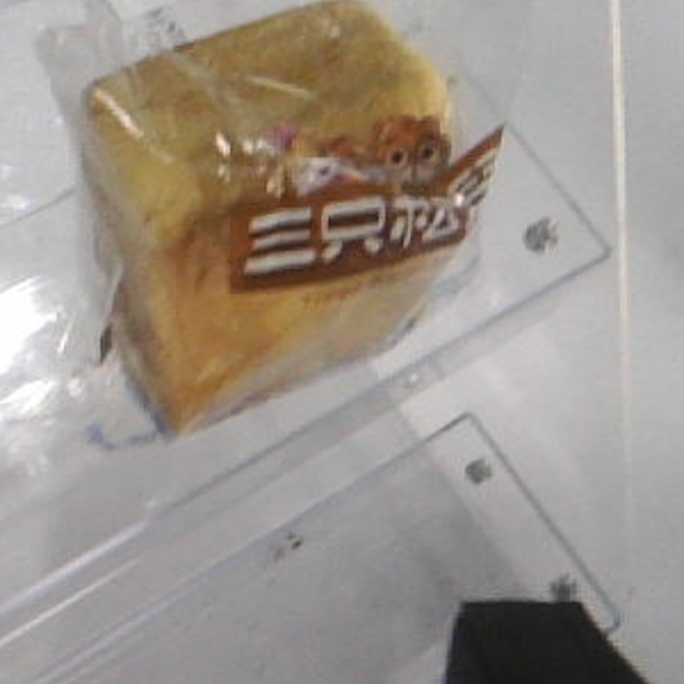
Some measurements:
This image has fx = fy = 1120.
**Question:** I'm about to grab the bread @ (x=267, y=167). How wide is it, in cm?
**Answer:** 7.1

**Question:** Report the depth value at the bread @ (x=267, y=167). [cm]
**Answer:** 20.6

